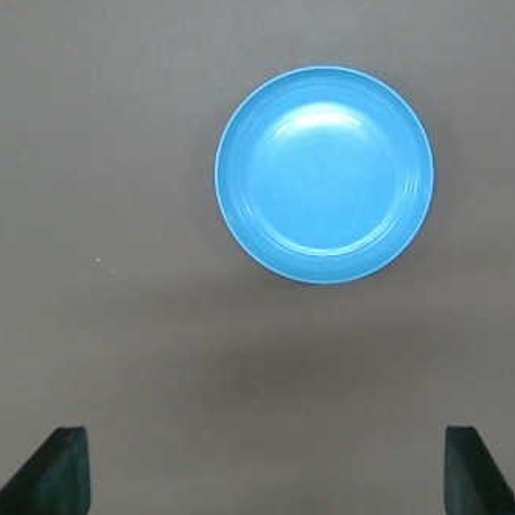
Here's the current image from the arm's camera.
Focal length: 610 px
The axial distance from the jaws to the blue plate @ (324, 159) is 40.7 cm.
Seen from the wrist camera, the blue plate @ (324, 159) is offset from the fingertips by 2.6 cm to the right.
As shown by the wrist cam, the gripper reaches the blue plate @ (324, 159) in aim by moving up.
